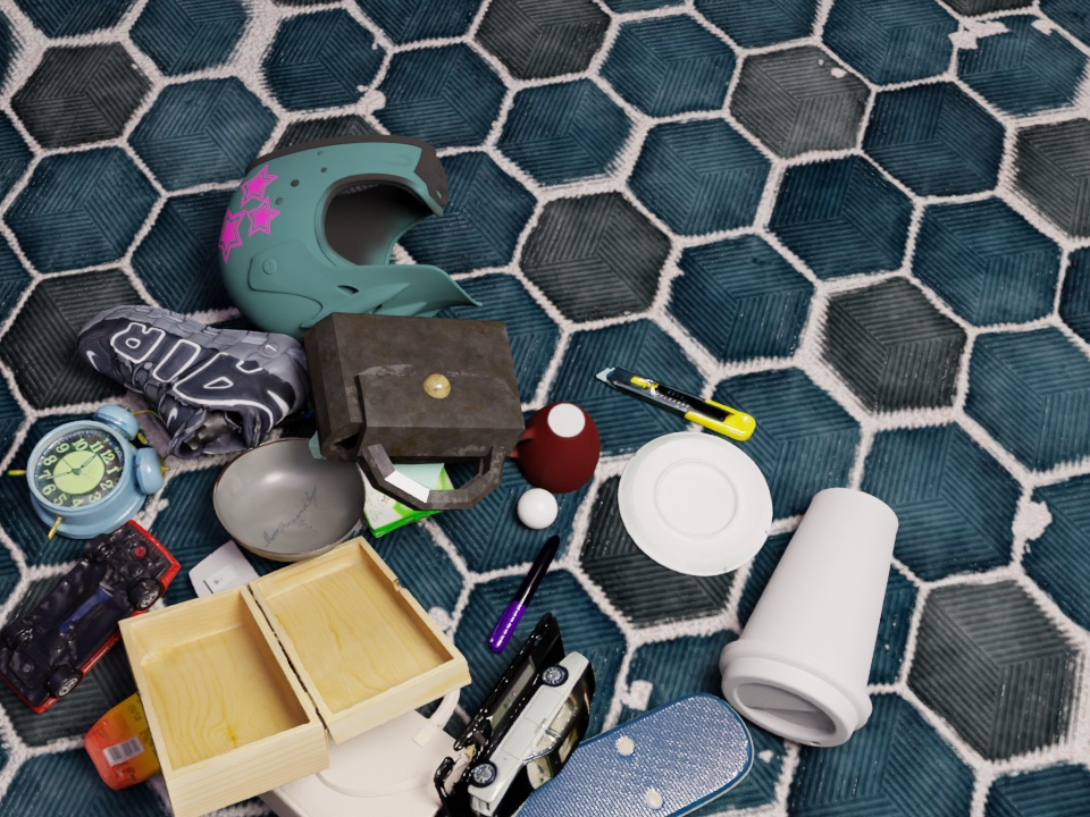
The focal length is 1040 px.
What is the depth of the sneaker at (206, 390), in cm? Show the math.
Opposite edges: (77, 343), (308, 395)
Physical size across the view ≈ 23.6 cm
Size in pixels = sqrt((308 - 77)^2 + (395 - 343)^2) = 237 px
Distance = focal length * physical size / size in pixels = 1040 * 23.6 / 237 = 103.6 cm
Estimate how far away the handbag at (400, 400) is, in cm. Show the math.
Opposite edges: (314, 409), (521, 409)
Physical size across the view ≈ 19.4 cm
Size in pixels = 521 - 314 = 207 px
Distance = focal length * physical size / size in pixels = 1040 * 19.4 / 207 = 97.5 cm
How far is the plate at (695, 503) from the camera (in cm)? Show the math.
Opposite edges: (617, 503), (771, 503)
Physical size across the view ≈ 15.7 cm
Size in pixels = 771 - 617 = 154 px
Distance = focal length * physical size / size in pixels = 1040 * 15.7 / 154 = 106.0 cm
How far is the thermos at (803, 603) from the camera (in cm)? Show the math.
Opposite edges: (839, 487), (801, 744)
Physical size across the view ≈ 24.1 cm
Size in pixels = sqrt((839 - 801)^2 + (744 - 487)^2) = 260 px
Distance = focal length * physical size / size in pixels = 1040 * 24.1 / 260 = 96.4 cm
